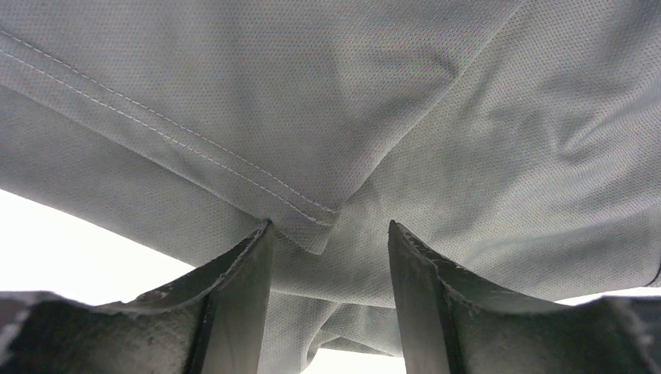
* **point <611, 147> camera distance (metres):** 0.167
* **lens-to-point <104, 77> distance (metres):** 0.127
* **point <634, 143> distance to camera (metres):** 0.167
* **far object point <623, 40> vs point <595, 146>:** point <595, 146>
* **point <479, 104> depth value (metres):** 0.149
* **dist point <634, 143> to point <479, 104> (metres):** 0.089
